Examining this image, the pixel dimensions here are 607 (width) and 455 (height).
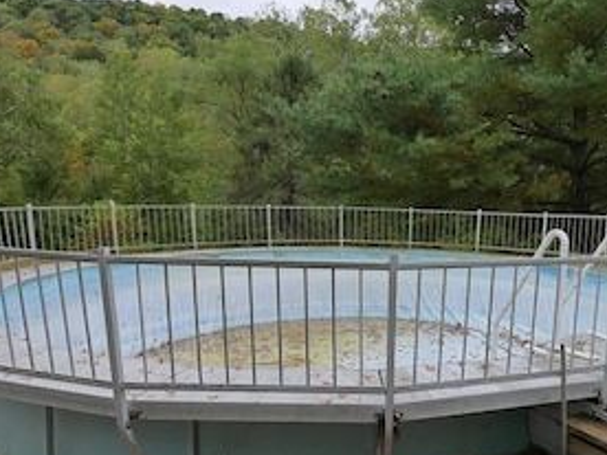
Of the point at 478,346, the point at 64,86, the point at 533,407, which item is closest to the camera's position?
the point at 533,407

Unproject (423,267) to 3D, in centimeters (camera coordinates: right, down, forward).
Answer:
(69, 22, 320)

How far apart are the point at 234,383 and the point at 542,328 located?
322 cm

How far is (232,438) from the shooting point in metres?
3.98

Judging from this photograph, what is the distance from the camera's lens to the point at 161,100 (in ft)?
65.2

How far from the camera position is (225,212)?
415 inches

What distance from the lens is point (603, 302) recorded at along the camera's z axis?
5.87 metres

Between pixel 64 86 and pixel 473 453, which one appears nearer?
pixel 473 453

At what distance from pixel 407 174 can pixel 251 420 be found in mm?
7469

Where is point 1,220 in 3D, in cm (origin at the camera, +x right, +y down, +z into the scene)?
(-328, -7, 779)

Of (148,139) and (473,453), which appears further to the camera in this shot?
(148,139)

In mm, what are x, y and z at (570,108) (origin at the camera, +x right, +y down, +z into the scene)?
(4617, -2064, 9355)

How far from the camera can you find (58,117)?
84.9 feet

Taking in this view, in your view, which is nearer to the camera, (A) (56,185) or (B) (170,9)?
(A) (56,185)

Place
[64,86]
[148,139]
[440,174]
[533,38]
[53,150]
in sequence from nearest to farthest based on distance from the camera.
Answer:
[533,38], [440,174], [148,139], [53,150], [64,86]

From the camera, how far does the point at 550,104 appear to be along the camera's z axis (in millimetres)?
9173

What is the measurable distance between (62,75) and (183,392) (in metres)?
33.6

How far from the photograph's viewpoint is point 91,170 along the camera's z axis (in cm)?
2505

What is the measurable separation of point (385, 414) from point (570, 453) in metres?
1.28

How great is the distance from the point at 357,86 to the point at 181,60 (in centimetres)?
1887

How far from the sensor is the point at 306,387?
132 inches

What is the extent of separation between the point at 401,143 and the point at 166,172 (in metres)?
10.5

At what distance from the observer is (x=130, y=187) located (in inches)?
760
